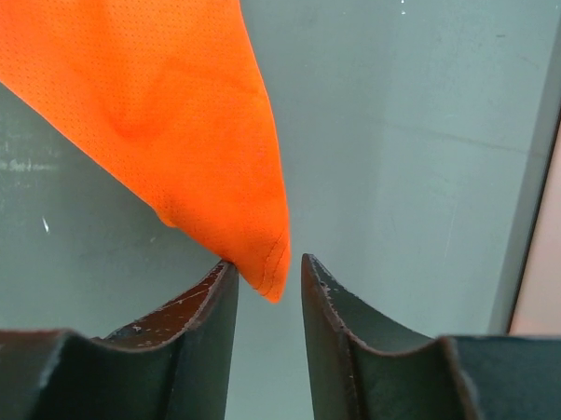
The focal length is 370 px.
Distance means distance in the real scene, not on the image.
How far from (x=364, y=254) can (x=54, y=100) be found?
0.162 meters

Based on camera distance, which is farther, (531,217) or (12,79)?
(531,217)

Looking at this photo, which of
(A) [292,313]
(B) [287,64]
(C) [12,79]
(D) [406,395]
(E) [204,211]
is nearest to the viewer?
(D) [406,395]

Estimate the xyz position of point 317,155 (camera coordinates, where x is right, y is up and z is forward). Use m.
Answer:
(0.018, 0.026, 0.179)

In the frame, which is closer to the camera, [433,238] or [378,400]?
[378,400]

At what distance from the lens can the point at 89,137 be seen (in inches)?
4.73

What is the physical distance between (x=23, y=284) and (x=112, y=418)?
0.386 ft

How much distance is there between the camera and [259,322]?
18.2cm

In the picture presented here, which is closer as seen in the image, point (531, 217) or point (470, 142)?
point (470, 142)

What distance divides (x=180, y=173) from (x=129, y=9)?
5.6cm

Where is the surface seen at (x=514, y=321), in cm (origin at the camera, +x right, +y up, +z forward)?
(18.9, -9.0, 29.1)

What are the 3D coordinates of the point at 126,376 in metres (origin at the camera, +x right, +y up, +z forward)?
(-0.018, -0.020, 0.043)

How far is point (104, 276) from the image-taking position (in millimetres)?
143

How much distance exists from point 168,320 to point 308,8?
0.145 m

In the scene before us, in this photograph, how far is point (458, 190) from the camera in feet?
0.768

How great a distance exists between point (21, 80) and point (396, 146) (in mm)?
170

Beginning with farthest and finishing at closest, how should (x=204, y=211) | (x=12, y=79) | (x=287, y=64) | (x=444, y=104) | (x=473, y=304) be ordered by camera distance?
(x=473, y=304)
(x=444, y=104)
(x=287, y=64)
(x=204, y=211)
(x=12, y=79)

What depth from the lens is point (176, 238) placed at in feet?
0.504

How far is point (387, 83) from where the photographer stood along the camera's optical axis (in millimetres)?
190

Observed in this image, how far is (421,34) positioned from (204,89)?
13.1 cm

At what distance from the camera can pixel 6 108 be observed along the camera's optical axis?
118 millimetres

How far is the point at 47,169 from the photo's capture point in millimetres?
127

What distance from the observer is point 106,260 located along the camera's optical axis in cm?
14.2
